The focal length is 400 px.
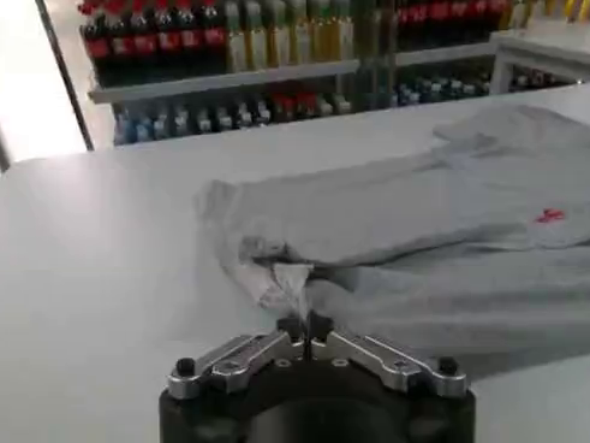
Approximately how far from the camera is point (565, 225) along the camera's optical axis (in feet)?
1.135

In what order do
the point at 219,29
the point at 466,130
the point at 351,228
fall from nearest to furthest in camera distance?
the point at 351,228 < the point at 466,130 < the point at 219,29

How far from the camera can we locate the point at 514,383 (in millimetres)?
235

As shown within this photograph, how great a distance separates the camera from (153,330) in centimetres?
28.3

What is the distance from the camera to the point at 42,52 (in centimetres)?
171.5

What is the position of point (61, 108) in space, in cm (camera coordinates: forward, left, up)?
(185.0, 111.6, 53.8)

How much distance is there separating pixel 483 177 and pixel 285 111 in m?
1.047

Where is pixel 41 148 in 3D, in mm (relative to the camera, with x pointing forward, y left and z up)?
(1925, 1267, 364)

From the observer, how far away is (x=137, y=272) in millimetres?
340

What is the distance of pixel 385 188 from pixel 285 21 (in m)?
1.058

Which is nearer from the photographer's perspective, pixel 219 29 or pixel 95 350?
pixel 95 350

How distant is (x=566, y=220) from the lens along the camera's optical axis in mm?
353

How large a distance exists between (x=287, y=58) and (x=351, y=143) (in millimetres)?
885

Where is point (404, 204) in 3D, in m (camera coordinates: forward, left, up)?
(0.395, -0.107, 0.017)

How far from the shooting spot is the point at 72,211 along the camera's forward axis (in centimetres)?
44.2

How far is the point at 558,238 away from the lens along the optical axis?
33.2 cm

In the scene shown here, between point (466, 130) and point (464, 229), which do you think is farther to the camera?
point (466, 130)

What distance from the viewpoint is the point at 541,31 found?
1.159 metres

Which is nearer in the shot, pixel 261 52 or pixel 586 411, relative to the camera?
pixel 586 411

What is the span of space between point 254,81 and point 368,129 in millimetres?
816

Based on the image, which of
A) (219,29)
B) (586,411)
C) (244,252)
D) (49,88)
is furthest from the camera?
(49,88)

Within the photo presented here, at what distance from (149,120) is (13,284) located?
3.956ft

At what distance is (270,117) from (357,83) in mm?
330
